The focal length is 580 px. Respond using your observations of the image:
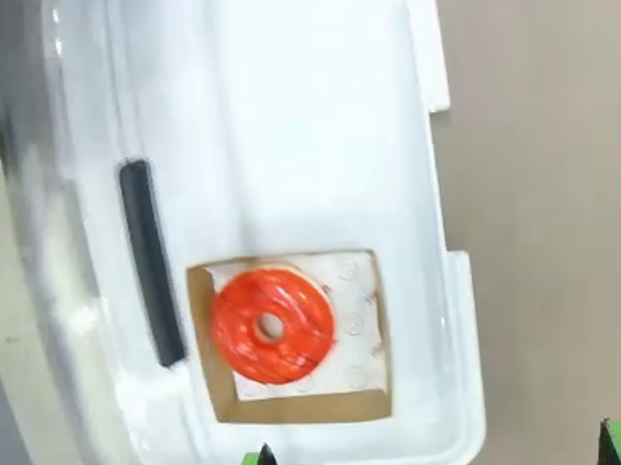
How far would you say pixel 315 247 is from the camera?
0.426m

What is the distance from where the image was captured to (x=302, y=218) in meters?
0.424

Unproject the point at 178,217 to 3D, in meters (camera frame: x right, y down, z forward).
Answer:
(-0.102, -0.013, 0.441)

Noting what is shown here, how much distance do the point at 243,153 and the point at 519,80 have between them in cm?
20.5

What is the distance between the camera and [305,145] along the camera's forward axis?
0.414m

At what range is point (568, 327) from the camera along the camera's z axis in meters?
0.405

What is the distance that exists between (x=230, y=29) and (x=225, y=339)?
0.228m

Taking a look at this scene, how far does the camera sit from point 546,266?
402mm

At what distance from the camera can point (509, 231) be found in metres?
0.402

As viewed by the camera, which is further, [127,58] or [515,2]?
[127,58]

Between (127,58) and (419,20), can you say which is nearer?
(419,20)

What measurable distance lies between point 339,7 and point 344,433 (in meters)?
0.322

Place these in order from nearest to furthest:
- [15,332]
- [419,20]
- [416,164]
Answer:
1. [419,20]
2. [416,164]
3. [15,332]

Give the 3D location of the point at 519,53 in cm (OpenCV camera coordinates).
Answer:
(14.4, -12.9, 37.9)

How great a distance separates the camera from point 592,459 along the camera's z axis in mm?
419

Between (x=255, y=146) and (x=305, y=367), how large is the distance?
0.165 meters

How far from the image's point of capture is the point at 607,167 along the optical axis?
1.248ft

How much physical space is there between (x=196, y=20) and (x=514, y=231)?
0.284 m

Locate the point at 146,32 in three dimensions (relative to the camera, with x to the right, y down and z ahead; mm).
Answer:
(-130, -156, 426)

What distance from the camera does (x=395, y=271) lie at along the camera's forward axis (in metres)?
0.417

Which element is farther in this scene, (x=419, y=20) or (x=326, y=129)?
(x=326, y=129)

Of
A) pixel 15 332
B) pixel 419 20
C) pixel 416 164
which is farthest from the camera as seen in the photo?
pixel 15 332

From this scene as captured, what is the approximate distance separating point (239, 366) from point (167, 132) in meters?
0.185
